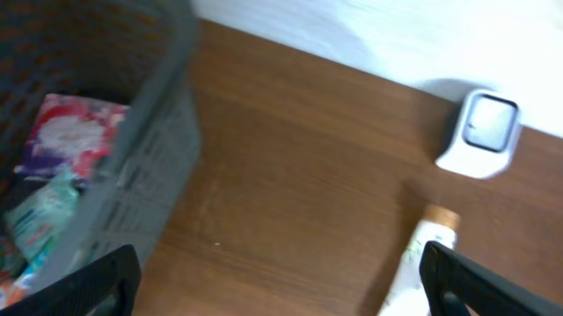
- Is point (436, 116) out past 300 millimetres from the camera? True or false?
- true
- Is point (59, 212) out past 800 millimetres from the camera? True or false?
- false
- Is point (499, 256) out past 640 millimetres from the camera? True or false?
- false
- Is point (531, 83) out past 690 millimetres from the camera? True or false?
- false
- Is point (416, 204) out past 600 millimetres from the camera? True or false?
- false
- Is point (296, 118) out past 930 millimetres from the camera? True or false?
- false
